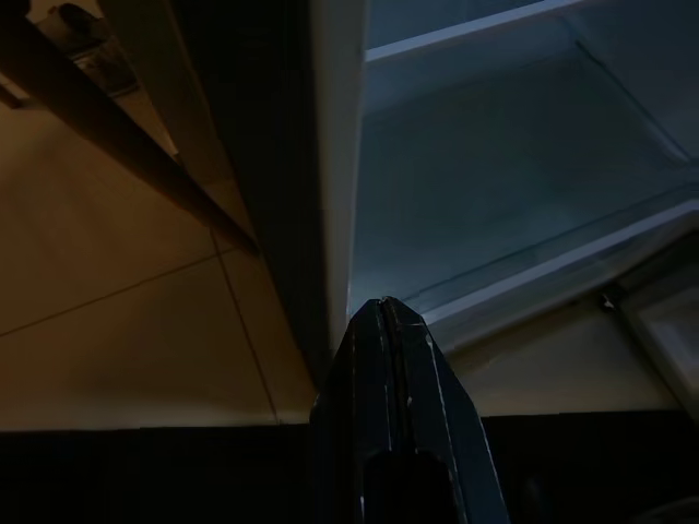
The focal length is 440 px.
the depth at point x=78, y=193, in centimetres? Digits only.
84.2
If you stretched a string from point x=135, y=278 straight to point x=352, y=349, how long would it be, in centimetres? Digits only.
80.3
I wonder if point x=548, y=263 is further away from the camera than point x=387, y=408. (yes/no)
yes
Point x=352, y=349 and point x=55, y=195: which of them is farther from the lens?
point x=55, y=195
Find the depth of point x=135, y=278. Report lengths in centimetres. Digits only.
78.7
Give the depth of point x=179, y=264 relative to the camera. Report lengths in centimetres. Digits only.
79.5
